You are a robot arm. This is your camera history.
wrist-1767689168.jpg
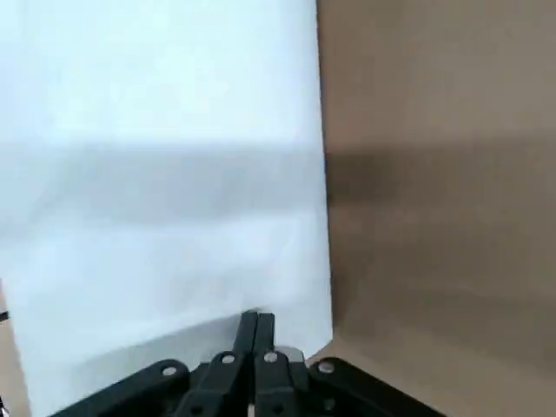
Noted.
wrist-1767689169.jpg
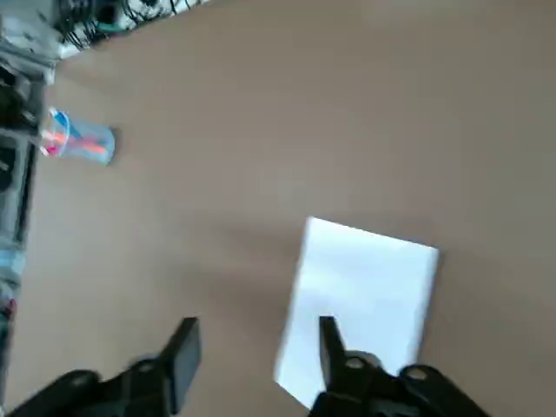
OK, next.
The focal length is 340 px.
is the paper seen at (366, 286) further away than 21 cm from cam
Yes
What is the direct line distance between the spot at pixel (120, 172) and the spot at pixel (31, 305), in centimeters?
52.0 cm
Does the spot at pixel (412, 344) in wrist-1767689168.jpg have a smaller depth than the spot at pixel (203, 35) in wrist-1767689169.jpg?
Yes
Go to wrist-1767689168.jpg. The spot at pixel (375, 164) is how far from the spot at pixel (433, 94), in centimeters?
4.1 cm
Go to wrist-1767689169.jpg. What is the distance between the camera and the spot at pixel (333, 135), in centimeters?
41.2 cm
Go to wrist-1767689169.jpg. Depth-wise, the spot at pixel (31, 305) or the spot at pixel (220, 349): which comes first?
The spot at pixel (220, 349)
